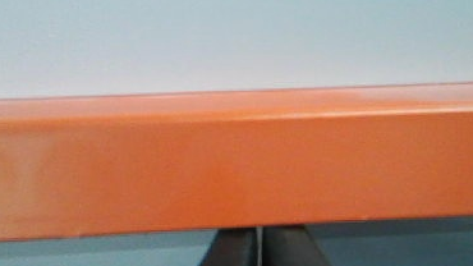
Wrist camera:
Which side of the fingers is the orange bar on, and how far over (inches)?
Left by 1.2 inches.
the depth at the orange bar (inches)?
About 3.8 inches.
